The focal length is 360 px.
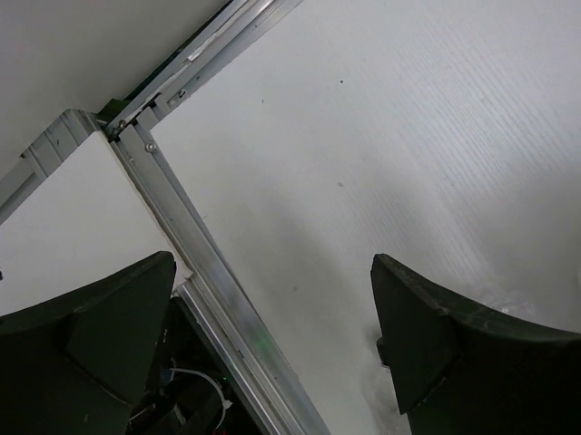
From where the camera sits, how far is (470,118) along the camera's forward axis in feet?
0.918

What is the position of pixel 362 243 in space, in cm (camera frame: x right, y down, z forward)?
(6.9, 2.0, 31.2)

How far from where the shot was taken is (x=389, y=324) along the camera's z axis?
12.3 cm

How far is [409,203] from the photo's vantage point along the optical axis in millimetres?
298

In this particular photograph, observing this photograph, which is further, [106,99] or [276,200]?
[106,99]

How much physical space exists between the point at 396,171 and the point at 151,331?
0.238m

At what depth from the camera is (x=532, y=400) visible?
0.187 feet

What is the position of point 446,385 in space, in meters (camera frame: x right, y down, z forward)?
(0.037, 0.038, 0.081)

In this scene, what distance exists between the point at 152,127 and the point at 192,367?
252mm

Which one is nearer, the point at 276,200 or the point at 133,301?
the point at 133,301

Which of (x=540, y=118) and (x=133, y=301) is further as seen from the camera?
(x=540, y=118)

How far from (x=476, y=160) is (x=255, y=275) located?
0.704 ft

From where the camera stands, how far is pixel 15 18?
27.1 centimetres

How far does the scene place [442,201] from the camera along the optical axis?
11.44 inches

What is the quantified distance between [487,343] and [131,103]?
443 millimetres

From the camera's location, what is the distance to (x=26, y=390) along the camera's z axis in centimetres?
6.6

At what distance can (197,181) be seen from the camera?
35.4 cm

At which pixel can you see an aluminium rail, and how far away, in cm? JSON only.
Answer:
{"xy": [195, 263], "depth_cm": 37.0}
